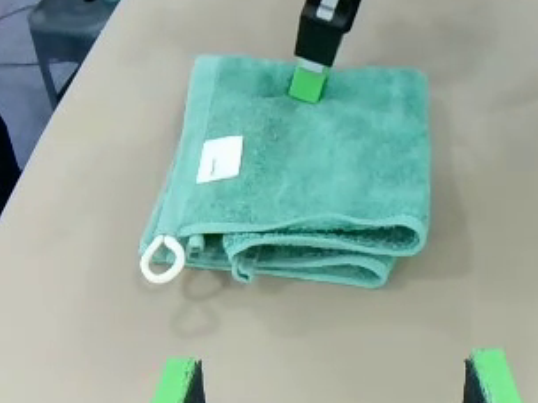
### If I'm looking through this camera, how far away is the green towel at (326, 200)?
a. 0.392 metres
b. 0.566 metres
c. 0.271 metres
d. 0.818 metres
a.

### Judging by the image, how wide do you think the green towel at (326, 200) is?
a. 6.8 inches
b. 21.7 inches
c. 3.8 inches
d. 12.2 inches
a.

